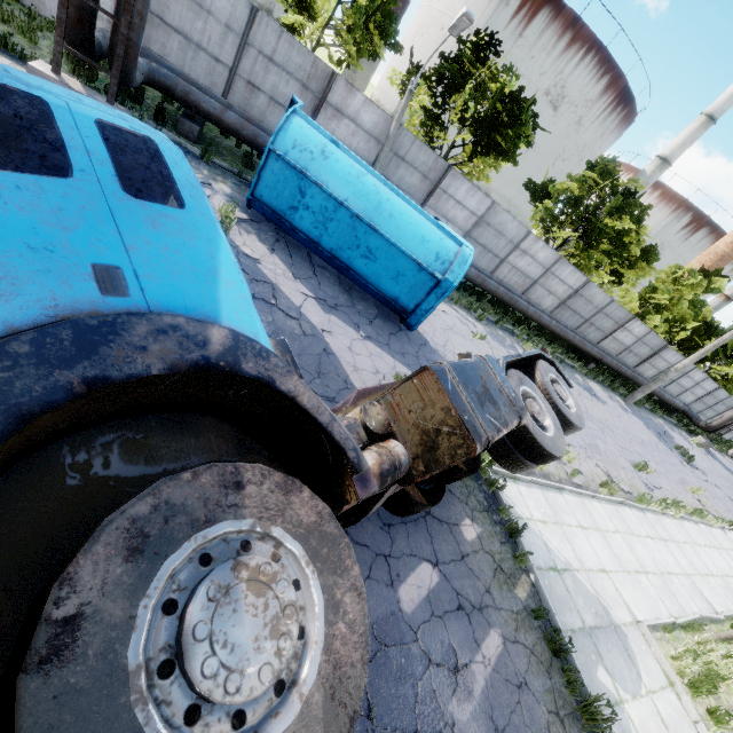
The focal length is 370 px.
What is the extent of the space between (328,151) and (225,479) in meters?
9.18

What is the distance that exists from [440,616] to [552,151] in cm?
9397

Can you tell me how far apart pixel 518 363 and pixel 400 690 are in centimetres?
499

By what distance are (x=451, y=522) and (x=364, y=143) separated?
14273mm

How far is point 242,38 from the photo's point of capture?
11781 millimetres

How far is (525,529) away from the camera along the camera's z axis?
282 inches

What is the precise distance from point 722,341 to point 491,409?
80.7ft

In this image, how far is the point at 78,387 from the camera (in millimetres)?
1286

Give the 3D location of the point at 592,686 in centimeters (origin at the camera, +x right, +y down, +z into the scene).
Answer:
(362, 512, 586)

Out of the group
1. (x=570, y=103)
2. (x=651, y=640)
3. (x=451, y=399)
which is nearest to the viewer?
(x=451, y=399)

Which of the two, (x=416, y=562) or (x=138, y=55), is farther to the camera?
(x=138, y=55)

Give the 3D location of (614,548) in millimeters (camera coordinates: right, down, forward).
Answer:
(6337, 4640, 9367)

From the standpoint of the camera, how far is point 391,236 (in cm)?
904

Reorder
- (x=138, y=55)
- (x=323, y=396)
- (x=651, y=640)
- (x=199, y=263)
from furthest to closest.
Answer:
1. (x=138, y=55)
2. (x=651, y=640)
3. (x=323, y=396)
4. (x=199, y=263)

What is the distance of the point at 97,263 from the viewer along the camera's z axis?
164 centimetres

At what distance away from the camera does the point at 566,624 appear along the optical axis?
646 centimetres

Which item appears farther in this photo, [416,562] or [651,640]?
[651,640]

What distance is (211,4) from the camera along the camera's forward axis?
36.5ft

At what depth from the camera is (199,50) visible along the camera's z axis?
11.9 m

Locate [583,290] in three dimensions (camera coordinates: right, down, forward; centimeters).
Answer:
(1300, -456, 2195)

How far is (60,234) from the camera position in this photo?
1.60 meters

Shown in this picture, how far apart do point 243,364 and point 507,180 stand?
3640 inches

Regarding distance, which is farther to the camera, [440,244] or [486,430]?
[440,244]
